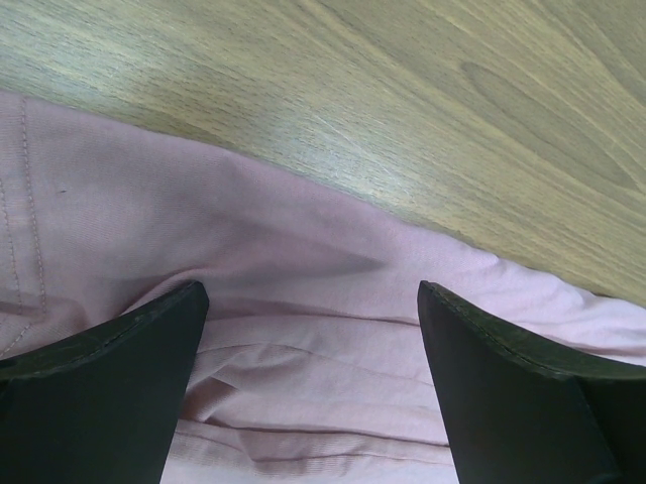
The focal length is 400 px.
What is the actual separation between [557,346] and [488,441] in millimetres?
27

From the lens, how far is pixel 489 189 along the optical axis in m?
0.196

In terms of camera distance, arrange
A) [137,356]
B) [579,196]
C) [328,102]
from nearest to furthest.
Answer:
[137,356]
[328,102]
[579,196]

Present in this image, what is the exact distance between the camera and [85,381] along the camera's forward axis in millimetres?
78

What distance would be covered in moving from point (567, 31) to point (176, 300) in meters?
0.214

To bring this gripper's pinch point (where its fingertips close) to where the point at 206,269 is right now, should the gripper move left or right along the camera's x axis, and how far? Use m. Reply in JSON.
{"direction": "left", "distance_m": 0.040}

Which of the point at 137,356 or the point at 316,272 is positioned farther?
the point at 316,272

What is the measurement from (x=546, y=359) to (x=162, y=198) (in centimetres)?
12.6

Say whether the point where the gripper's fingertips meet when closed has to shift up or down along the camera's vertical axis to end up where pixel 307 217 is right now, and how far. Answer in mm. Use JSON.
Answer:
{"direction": "up", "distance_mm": 29}

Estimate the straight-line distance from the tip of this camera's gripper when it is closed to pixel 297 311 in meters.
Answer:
0.027

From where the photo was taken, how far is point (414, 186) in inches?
7.05

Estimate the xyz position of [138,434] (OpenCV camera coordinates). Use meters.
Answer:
(-0.048, 0.048, 0.100)

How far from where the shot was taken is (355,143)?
0.533 ft

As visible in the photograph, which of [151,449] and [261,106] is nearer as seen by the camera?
[151,449]

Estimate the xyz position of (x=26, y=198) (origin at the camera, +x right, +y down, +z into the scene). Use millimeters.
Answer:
(-95, -16, 125)

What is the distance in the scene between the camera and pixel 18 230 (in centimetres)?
12.6

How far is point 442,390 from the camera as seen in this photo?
12.4 centimetres

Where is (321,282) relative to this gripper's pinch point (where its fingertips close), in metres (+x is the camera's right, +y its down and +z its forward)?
(0.004, -0.001, 0.025)

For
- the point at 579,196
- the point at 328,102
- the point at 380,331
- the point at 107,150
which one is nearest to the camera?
the point at 107,150

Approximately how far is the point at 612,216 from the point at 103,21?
0.276 meters

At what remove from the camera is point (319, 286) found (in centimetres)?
17.4

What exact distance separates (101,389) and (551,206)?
0.224 meters

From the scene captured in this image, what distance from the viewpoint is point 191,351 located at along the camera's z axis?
0.140 m

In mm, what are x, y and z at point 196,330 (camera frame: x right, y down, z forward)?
(-47, 30, 144)

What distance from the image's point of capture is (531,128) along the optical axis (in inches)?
7.73

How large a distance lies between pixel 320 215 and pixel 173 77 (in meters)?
0.074

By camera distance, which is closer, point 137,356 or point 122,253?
point 137,356
